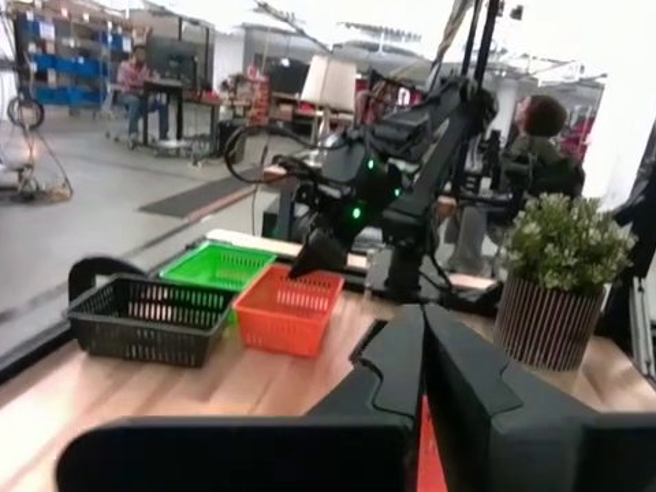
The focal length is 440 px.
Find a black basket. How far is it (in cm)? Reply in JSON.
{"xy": [152, 325], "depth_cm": 45.9}
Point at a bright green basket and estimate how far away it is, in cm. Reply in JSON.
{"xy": [222, 267], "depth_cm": 70.2}
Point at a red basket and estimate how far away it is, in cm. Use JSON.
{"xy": [306, 294], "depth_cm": 66.1}
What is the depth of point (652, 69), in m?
3.346
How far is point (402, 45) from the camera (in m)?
4.227
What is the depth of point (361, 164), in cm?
55.7
